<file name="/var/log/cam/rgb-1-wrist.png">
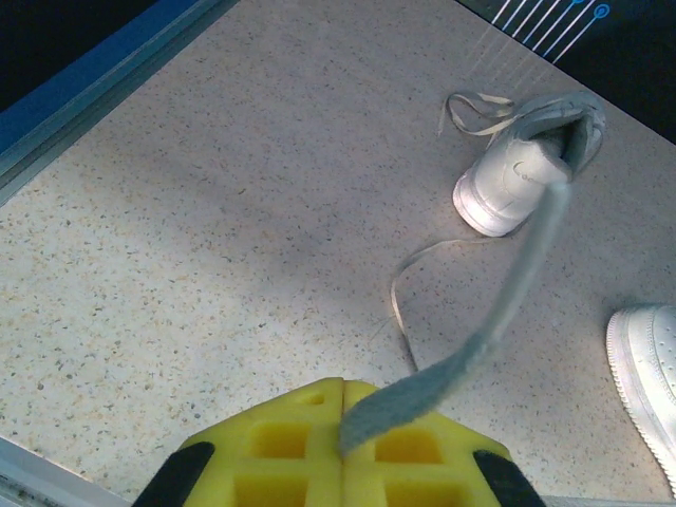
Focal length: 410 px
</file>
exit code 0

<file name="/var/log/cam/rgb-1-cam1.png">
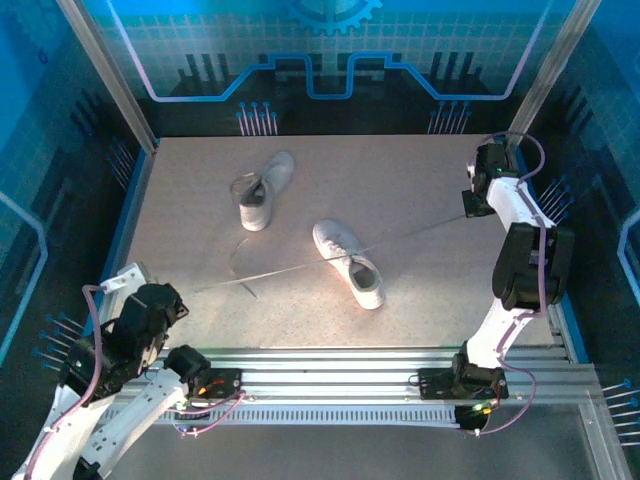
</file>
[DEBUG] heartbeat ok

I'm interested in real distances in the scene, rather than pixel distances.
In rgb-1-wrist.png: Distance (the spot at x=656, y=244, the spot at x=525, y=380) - 0.300 m.
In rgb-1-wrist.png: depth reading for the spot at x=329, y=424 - 0.071 m.
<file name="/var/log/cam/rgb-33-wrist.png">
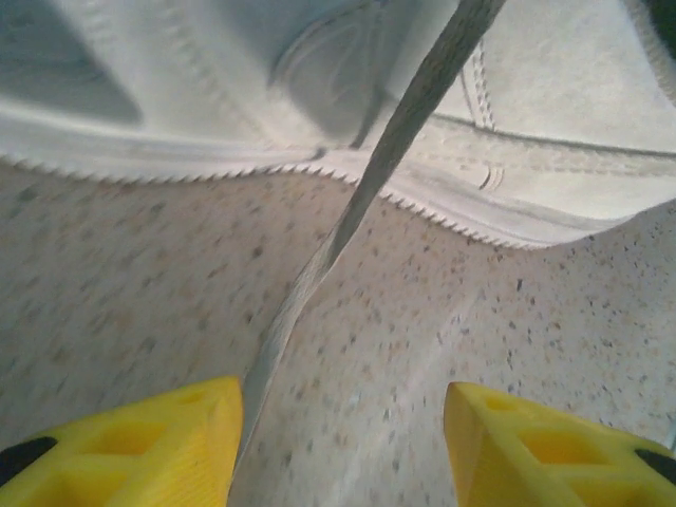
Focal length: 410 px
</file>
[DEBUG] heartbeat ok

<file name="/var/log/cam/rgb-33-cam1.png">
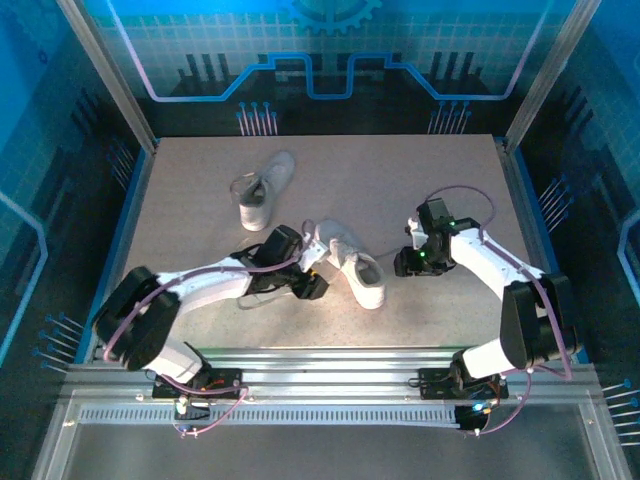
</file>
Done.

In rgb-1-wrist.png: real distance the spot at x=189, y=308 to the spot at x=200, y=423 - 0.081 m.
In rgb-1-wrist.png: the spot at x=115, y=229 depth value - 0.312 m.
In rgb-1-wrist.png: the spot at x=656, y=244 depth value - 0.514 m.
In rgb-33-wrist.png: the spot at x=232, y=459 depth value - 0.089 m.
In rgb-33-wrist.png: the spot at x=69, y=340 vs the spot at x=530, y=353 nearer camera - The spot at x=69, y=340.
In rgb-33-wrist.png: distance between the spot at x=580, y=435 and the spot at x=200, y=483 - 0.065 m.
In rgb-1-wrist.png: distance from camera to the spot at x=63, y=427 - 0.252 m.
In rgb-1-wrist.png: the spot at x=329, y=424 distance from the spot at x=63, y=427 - 0.259 m.
